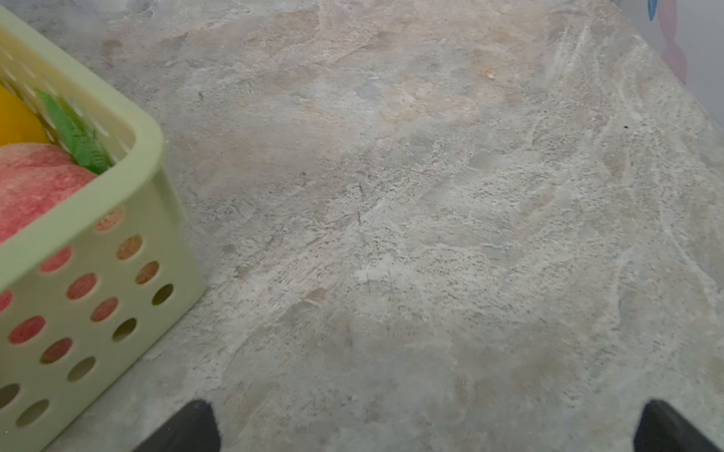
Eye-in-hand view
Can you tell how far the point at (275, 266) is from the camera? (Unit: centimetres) Around 21.3 cm
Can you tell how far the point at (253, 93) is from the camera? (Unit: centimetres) Around 28.2 cm
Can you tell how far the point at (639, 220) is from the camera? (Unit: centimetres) Around 22.2 cm
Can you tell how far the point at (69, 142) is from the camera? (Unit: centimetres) Around 18.5 cm
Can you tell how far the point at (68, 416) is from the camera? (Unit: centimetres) Around 17.5 cm
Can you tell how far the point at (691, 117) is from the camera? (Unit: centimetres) Around 26.9 cm
